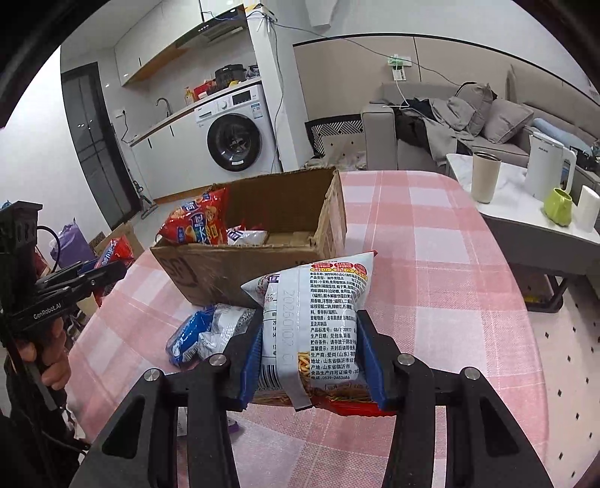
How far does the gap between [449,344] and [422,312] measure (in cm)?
4.9

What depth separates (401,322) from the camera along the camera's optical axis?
0.744 ft

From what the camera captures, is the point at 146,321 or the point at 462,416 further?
the point at 146,321

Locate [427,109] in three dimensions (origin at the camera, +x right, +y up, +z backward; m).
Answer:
(0.894, 1.152, -1.303)

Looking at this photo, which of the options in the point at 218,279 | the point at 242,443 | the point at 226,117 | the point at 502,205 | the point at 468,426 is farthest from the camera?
the point at 226,117

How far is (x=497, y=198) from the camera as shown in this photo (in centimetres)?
54.4

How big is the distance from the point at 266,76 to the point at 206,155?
1.060m

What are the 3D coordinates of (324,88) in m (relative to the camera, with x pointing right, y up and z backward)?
(0.171, 2.084, -2.211)

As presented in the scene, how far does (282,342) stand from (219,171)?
2580 millimetres

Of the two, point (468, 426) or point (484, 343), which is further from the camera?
point (484, 343)

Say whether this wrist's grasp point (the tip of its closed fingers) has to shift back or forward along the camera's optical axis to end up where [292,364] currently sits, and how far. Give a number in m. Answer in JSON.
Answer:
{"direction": "back", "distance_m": 0.034}

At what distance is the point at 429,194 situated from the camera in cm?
42.4

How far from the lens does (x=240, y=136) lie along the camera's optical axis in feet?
6.640

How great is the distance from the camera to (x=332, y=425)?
0.161 metres

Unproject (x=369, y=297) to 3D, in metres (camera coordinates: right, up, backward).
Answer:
(0.070, -0.042, -0.263)

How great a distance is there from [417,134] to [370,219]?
132.1 cm

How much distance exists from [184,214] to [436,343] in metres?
0.290

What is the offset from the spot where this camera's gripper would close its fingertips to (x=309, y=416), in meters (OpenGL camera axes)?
(-0.001, -0.101, -0.042)

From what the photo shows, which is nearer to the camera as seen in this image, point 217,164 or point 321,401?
point 321,401

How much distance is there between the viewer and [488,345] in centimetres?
17.4

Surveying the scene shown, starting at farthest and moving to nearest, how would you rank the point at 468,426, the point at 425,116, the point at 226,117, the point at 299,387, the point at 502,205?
the point at 226,117, the point at 425,116, the point at 502,205, the point at 299,387, the point at 468,426

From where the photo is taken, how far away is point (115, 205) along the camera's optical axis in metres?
2.017

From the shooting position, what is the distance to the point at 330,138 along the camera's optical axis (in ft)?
8.301

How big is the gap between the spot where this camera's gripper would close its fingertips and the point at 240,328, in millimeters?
112

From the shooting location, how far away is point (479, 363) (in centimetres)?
16.4

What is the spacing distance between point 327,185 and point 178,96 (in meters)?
3.588

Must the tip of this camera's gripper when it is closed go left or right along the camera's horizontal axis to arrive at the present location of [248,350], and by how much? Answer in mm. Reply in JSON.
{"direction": "left", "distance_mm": 25}
